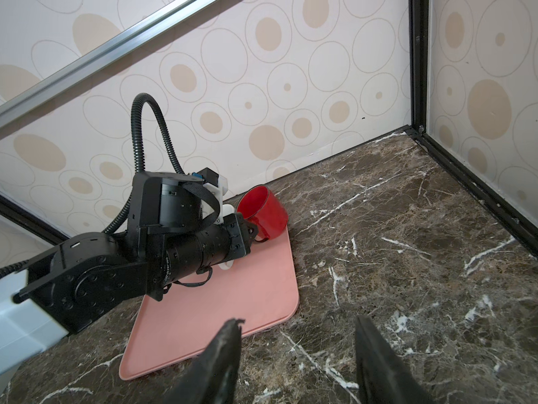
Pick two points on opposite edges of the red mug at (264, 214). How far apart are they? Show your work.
Physical span ≈ 11.6 cm
Edge pixels: (246, 192), (281, 234)
Span in the image = √((281 - 246)² + (234 - 192)²) = 55 px
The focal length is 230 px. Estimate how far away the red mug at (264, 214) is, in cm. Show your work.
Depth = focal length × physical span / span in the image = 230 × 11.6 / 55 = 48.5 cm
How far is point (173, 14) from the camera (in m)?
0.439
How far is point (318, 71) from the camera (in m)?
0.562
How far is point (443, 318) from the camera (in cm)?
31.3
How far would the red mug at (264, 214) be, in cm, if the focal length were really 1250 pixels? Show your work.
Depth = focal length × physical span / span in the image = 1250 × 11.6 / 55 = 263.6 cm
